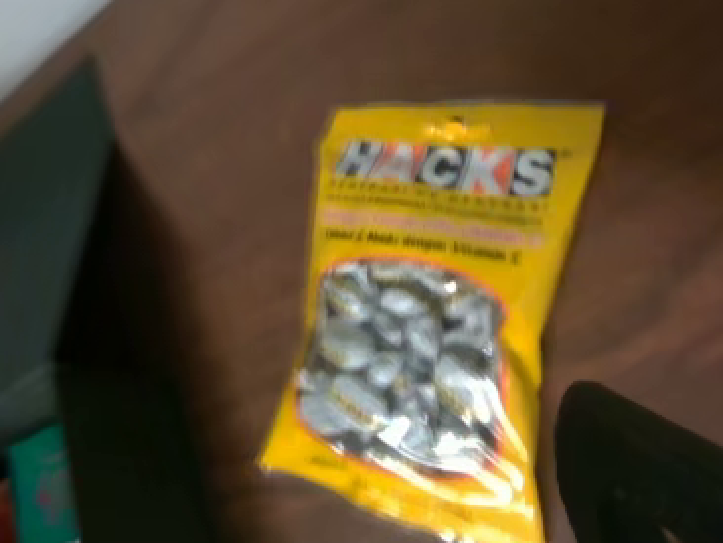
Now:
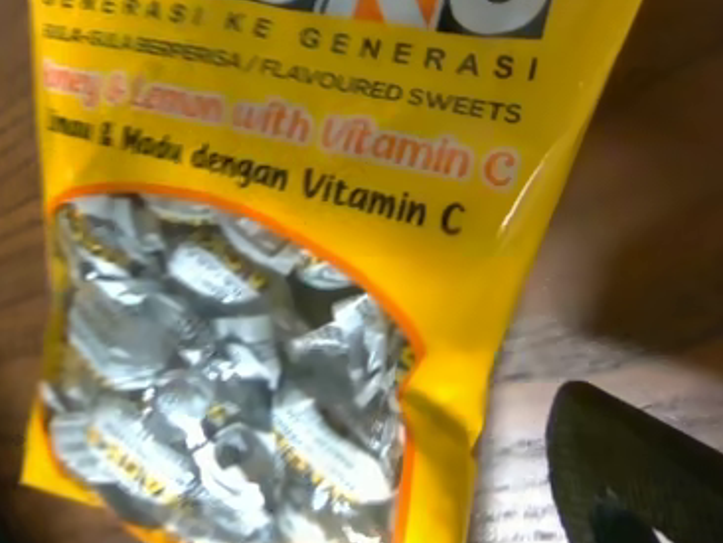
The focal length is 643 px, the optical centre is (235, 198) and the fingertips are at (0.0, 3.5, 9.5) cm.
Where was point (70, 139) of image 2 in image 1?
[339, 239]
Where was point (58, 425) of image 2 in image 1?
[305, 399]
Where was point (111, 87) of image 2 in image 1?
[362, 217]
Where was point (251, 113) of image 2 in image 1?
[430, 223]
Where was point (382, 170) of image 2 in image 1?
[486, 241]
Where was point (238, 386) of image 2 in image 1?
[415, 357]
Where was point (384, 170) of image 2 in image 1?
[487, 241]
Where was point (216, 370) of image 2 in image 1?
[403, 350]
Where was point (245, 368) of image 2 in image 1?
[420, 347]
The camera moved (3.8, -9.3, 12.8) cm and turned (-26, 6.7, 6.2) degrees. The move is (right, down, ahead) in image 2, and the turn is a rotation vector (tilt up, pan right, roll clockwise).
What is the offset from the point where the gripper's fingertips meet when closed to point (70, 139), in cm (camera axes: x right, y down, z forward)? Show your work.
Match in image 1: (339, 239)
Lens distortion: small
Corrected for the turn = (339, 239) rotated by (26, -6.7, -6.2) degrees = (254, -73)
Disparity in y = -73 - 139 = -212 px
Pixels from centre = -73 - 198 = -271 px
Depth = (focal length · move down - pixels from centre · move ahead) / disparity = (643 · (-9.3) - (-271) · 12.8) / (-212) = (-5979.9 - (-3468.8)) / (-212) = -2511.1 / (-212) = 11.8 cm
Right of the camera = (x - centre x) · depth / focal length = (70 - 235) · 11.8 / 643 = -3.0 cm
Down from the camera = (y - centre y) · depth / focal length = (139 - 198) · 11.8 / 643 = -1.1 cm
From the fingertips = (right, down, depth) - fingertips = (-3.0, -1.1, 11.8) - (0.0, 3.5, 9.5) = (-3.0, -4.6, 2.3) cm
Between the fingers? no
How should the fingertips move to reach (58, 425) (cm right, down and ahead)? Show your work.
Match in image 1: (305, 399)
Lens distortion: small
Corrected for the turn = (305, 399) rotated by (26, -6.7, -6.2) degrees = (232, 96)
Disparity in y = 96 - 425 = -329 px
Pixels from centre = 96 - 198 = -102 px
Depth = (focal length · move down - pixels from centre · move ahead) / disparity = (643 · (-9.3) - (-102) · 12.8) / (-329) = (-5979.9 - (-1305.6)) / (-329) = -4674.3 / (-329) = 14.2 cm
Right of the camera = (x - centre x) · depth / focal length = (58 - 235) · 14.2 / 643 = -3.9 cm
Down from the camera = (y - centre y) · depth / focal length = (425 - 198) · 14.2 / 643 = 5.0 cm
From the fingertips = (right, down, depth) - fingertips = (-3.9, 5.0, 14.2) - (0.0, 3.5, 9.5) = (-3.9, 1.5, 4.7) cm
Between the fingers? no
